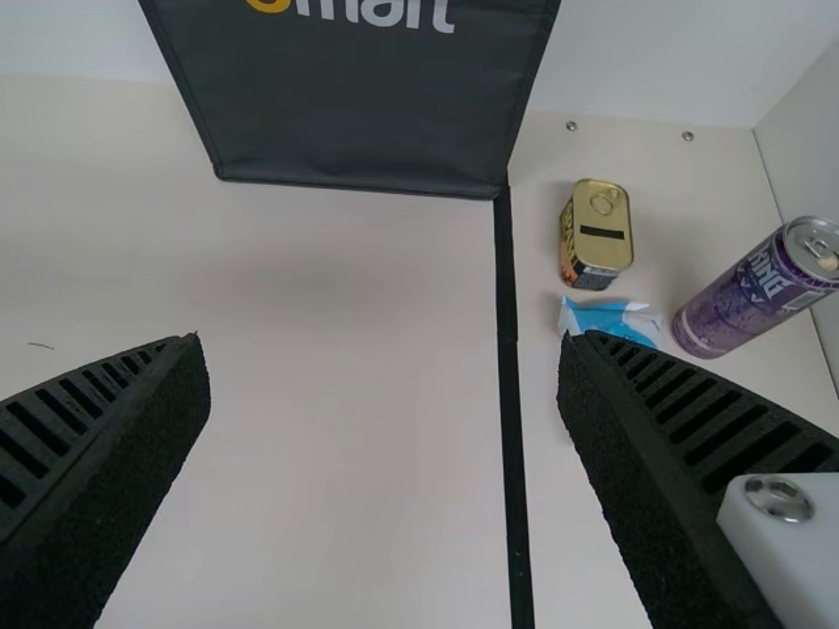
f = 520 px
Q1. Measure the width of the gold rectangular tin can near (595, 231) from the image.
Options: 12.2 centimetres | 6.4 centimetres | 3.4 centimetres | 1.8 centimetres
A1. 6.4 centimetres

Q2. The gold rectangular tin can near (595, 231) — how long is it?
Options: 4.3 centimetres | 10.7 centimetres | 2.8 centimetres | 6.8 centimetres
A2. 10.7 centimetres

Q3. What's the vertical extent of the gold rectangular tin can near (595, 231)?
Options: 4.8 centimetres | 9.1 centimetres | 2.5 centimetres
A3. 4.8 centimetres

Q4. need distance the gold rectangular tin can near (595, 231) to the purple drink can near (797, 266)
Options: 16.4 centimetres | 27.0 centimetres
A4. 16.4 centimetres

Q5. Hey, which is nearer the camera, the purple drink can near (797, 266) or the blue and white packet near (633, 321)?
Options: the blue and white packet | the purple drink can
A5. the purple drink can

